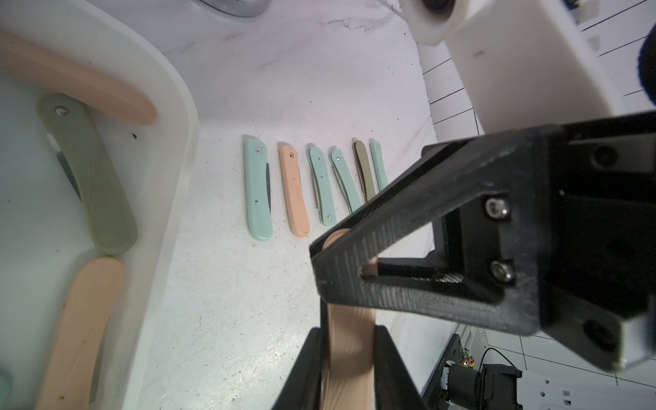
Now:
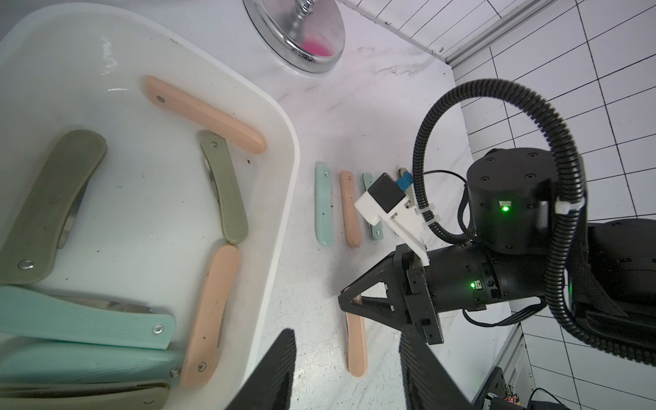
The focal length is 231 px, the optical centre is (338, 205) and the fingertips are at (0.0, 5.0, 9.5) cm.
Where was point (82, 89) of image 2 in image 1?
out of view
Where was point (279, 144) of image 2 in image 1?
[171, 108]
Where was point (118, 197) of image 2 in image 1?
out of view
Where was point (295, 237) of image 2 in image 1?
[219, 234]
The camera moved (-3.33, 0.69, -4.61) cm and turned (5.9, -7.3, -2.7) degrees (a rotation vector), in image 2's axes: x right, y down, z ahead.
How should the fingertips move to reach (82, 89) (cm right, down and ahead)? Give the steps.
Same point in image 1: out of view, so can't triangulate
Estimated depth ~ 16.1 cm
Right of the camera ~ -18.0 cm
Down from the camera ~ -7.6 cm
From the fingertips = (right, down, depth) - fingertips = (-18.0, -7.6, 16.1) - (0.0, 5.0, 9.5) = (-18.0, -12.6, 6.6) cm
Would the fingertips close on that exact spot? no
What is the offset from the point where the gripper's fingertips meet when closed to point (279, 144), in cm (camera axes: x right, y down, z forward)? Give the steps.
Same point in image 1: (171, 108)
Lens distortion: small
Corrected for the turn = (171, 108) rotated by (-5.9, 7.3, 2.7) degrees = (221, 135)
Shift in x = 221 - 279 = -58 px
Pixels from centre = 221 - 338 = -117 px
Depth = (focal length * move right - pixels from centre * move ahead) / shift = (231 * (-3.33) - (-117) * (-4.61)) / (-58) = (-769.23 - 539.37) / (-58) = -1308.6 / (-58) = 22.6 cm
Right of the camera ~ -5.8 cm
Down from the camera ~ -5.6 cm
From the fingertips = (right, down, depth) - fingertips = (-5.8, -5.6, 22.6) - (0.0, 5.0, 9.5) = (-5.8, -10.6, 13.1) cm
Would the fingertips close on that exact spot? no
